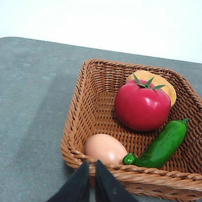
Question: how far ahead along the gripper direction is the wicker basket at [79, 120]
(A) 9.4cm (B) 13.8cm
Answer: (B)

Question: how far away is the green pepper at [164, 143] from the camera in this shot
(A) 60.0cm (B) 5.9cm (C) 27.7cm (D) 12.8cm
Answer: (C)

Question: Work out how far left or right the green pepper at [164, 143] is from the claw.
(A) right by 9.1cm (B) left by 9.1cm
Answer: (A)

